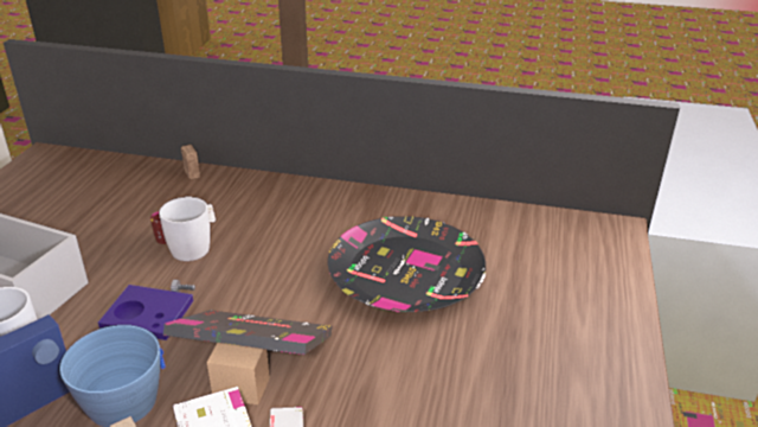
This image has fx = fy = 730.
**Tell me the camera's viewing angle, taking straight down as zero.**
~57°

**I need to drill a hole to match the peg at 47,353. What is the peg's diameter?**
~27 millimeters

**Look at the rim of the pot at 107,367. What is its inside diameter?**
~108 millimeters

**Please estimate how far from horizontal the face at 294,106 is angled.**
~90°

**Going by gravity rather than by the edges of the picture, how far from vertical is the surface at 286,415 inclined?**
~90°

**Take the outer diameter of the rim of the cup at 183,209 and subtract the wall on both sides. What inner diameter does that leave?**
~69 millimeters

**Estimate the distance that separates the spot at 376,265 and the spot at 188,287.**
~283 millimeters

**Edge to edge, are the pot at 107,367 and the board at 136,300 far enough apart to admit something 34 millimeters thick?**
yep

